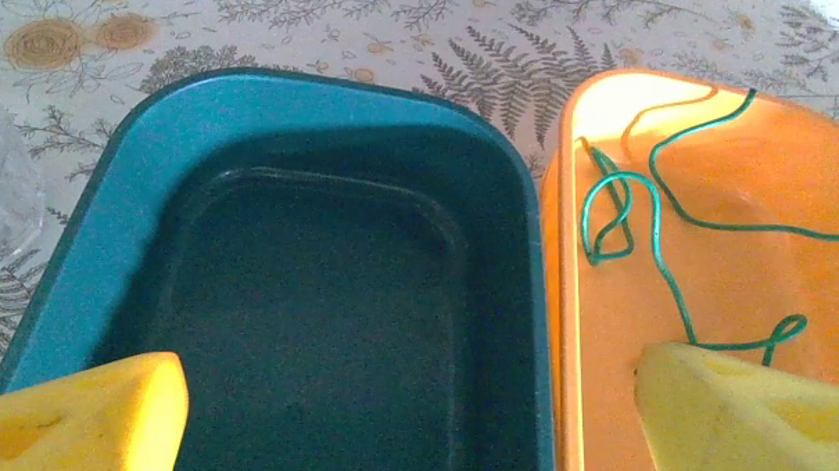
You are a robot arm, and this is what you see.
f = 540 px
- the teal bin @ (119, 164) forward separation from the fingertips along the tool axis: 4.3 inches
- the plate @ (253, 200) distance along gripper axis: plate not visible
